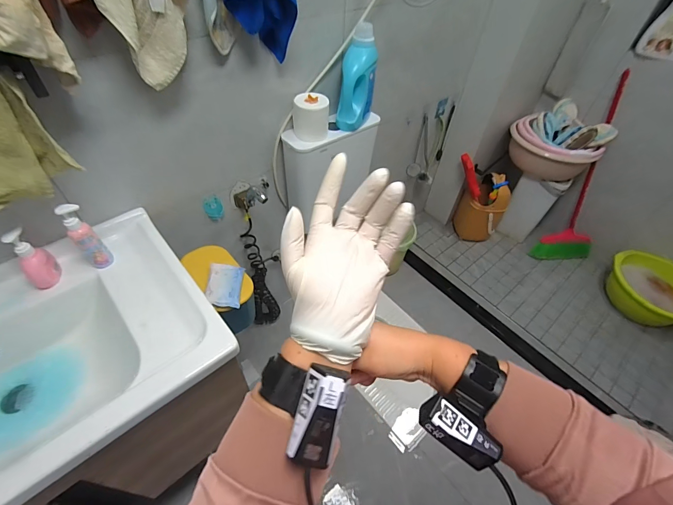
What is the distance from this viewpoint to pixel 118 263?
2.486 feet

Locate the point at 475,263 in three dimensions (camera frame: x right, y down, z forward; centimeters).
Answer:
(77.7, 5.9, 184.4)

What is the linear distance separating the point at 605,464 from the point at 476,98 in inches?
60.79

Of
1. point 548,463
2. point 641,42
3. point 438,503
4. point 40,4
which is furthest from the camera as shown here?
point 641,42

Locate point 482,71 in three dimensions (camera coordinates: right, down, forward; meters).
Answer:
(0.620, -0.769, 1.404)

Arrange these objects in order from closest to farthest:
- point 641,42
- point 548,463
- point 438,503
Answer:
point 548,463 < point 438,503 < point 641,42

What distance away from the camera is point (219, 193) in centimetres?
98.1

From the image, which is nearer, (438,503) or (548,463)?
(548,463)

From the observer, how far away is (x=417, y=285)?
5.634 ft

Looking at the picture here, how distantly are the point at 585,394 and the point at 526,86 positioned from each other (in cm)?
151.8

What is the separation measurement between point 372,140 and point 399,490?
1.213m

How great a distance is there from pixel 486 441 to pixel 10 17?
28.26 inches

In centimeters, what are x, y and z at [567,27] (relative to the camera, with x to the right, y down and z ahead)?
(103.6, -100.9, 148.2)

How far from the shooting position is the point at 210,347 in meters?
0.637

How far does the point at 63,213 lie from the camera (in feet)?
2.083

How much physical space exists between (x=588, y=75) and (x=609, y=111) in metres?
0.195

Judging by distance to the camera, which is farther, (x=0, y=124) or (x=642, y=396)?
(x=642, y=396)

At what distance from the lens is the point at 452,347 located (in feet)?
1.058

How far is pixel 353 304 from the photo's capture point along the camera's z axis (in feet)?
0.947

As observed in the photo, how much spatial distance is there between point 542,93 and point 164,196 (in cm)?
182.2

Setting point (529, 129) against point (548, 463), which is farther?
point (529, 129)

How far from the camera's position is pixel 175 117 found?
0.766 metres

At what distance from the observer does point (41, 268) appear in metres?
0.691
